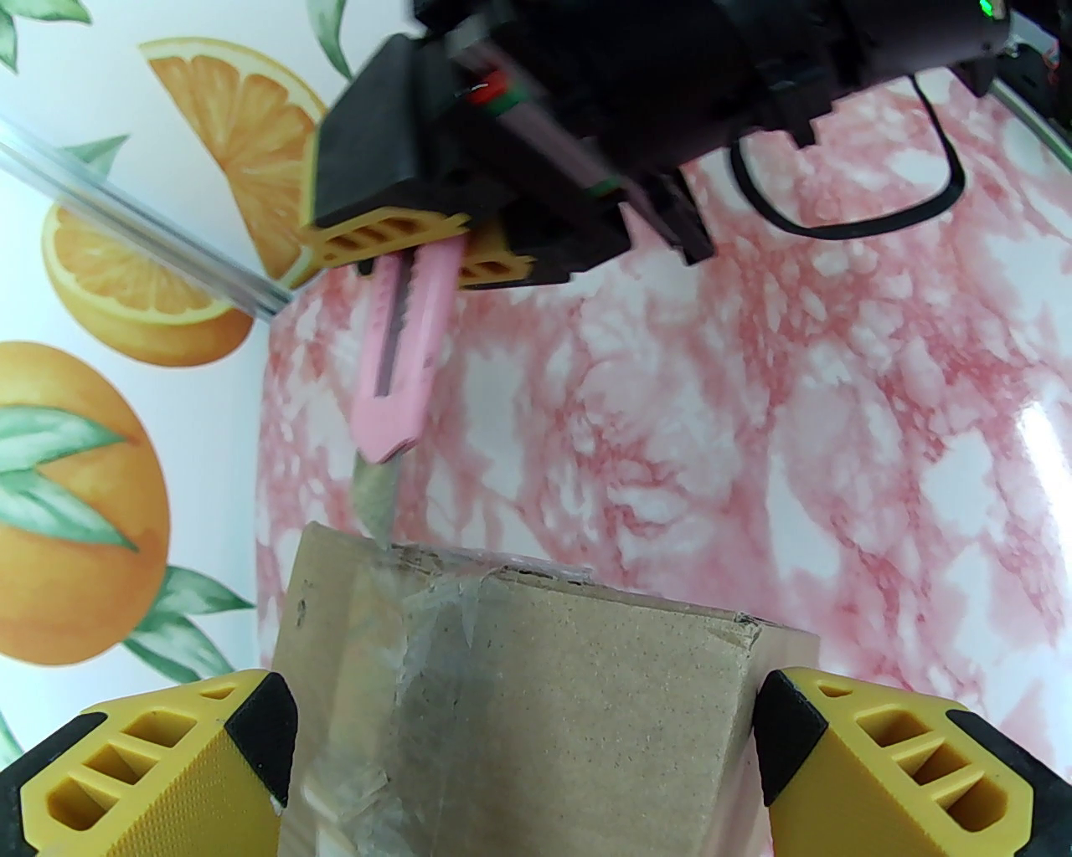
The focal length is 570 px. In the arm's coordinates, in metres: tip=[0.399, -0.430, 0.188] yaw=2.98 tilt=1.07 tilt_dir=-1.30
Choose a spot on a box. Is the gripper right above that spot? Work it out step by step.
Box: at (574, 736)
Where the gripper would land: (532, 690)
Gap right in the image ≈ 0.009 m
Gap up in the image ≈ -0.010 m
Image right, in the arm's axes = (cos(yaw), sin(yaw)) = (cos(2.98), sin(2.98)) = (-0.987, 0.161)
Image up, in the arm's axes = (-sin(yaw), cos(yaw)) = (-0.161, -0.987)
Move = gap right * image right + gap up * image up = 0.009 * (-0.987, 0.161) + (-0.010) * (-0.161, -0.987) = (-0.007, 0.011) m
Target = tip + move = (0.399, -0.430) + (-0.007, 0.011) = (0.392, -0.419) m
Distance to move = sqrt((-0.007)^2 + 0.011^2) = 0.013 m
Lined up (within 0.02 m)? 0.013 < 0.02, so yes
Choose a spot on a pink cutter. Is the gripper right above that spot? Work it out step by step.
Pink cutter: at (411, 308)
Where the gripper would land: (532, 690)
Gap right in the image ≈ -0.023 m
Gap up in the image ≈ 0.089 m
Image right, in the arm's axes = (cos(yaw), sin(yaw)) = (cos(2.98), sin(2.98)) = (-0.987, 0.161)
Image up, in the arm's axes = (-sin(yaw), cos(yaw)) = (-0.161, -0.987)
Move = gap right * image right + gap up * image up = -0.023 * (-0.987, 0.161) + 0.089 * (-0.161, -0.987) = (0.008, -0.092) m
Target = tip + move = (0.399, -0.430) + (0.008, -0.092) = (0.407, -0.522) m
Distance to move = sqrt(0.008^2 + (-0.092)^2) = 0.092 m
Lined up (within 0.02 m)? 0.092 >= 0.02, so no
